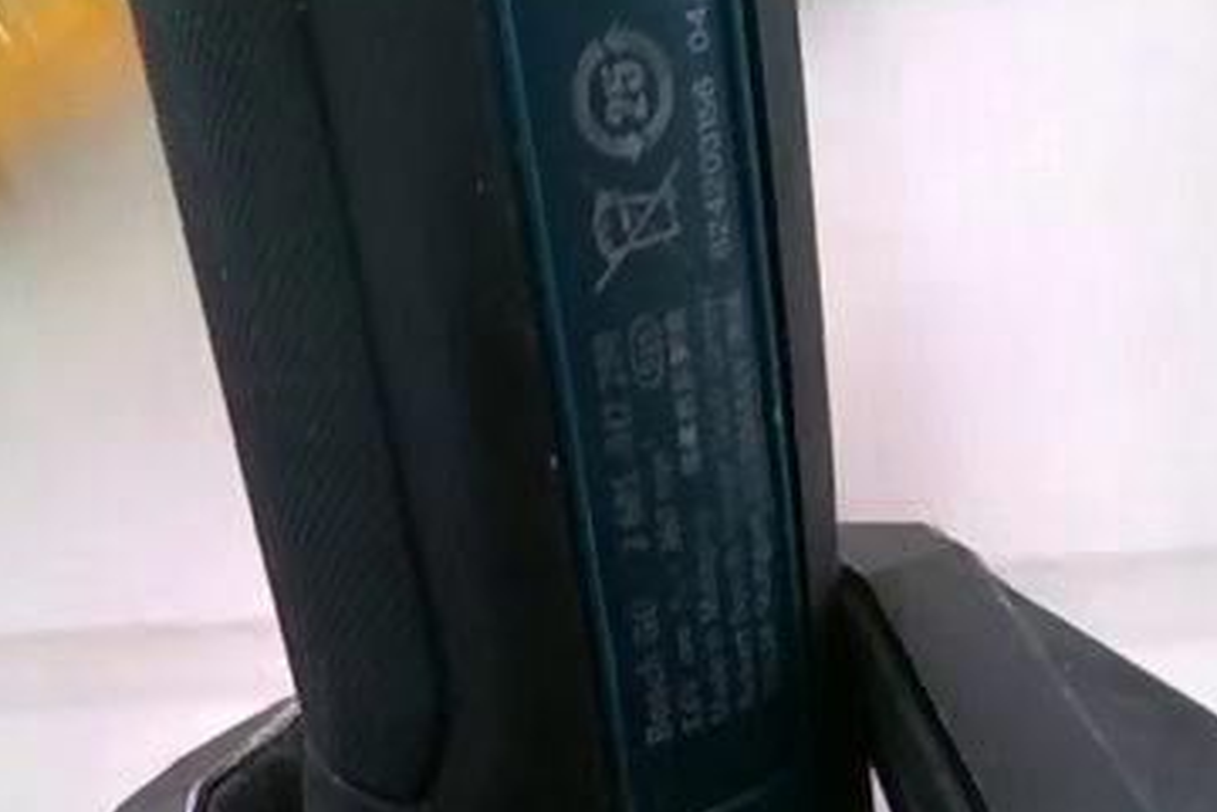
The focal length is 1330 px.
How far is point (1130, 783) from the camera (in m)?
0.061
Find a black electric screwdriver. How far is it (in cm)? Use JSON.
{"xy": [474, 45], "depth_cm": 5.6}
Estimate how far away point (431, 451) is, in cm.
6.1
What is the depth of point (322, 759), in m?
0.073
